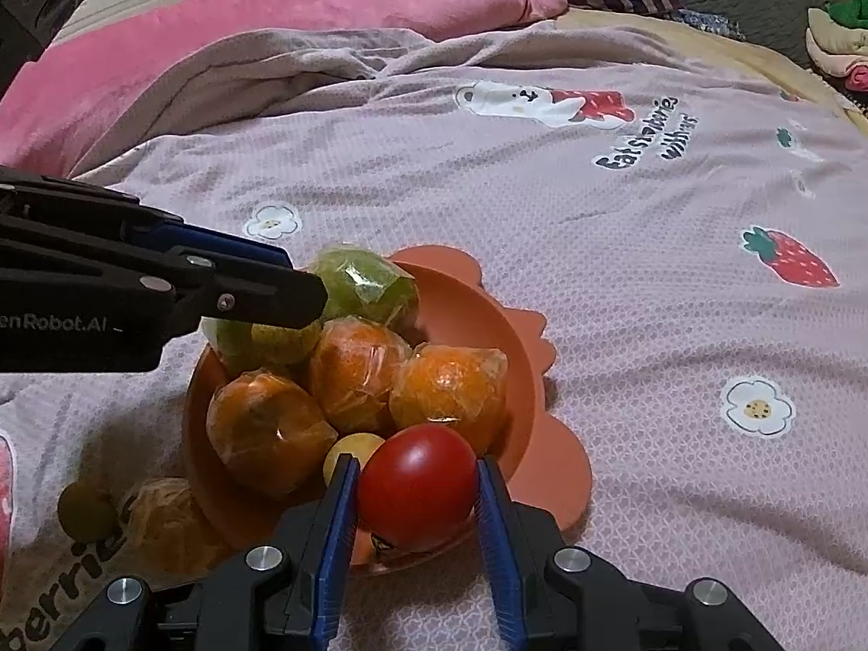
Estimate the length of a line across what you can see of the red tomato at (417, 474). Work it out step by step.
Real span: about 3.2 cm
Edge pixels: (416, 425), (419, 553)
Apparent span = sqrt((419 - 416)^2 + (553 - 425)^2) = 128 px
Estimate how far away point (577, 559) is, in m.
0.077
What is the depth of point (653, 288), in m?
0.204
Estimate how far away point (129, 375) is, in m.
0.194
